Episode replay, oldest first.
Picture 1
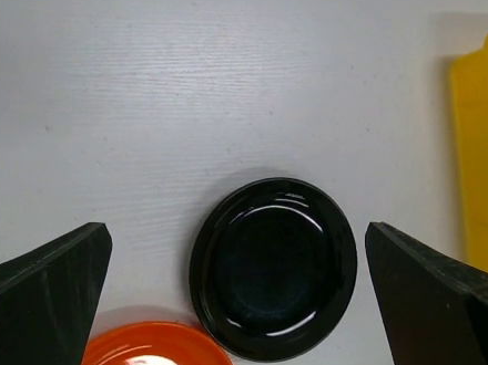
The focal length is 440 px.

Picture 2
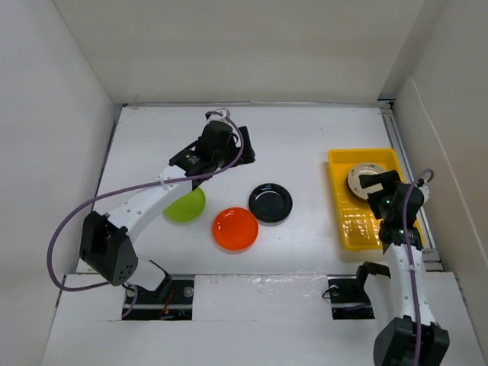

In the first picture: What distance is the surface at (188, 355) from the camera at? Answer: 32.9 centimeters
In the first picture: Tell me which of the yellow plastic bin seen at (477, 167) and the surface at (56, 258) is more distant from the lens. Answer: the yellow plastic bin seen at (477, 167)
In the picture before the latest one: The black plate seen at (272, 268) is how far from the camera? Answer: 35.9 centimeters
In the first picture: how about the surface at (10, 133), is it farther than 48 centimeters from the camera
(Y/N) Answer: N
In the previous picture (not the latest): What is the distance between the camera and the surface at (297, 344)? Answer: 35.8 centimeters
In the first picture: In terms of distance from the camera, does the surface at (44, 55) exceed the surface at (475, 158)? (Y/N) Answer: N
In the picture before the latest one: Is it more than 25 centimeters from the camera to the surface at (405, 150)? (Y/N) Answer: Y
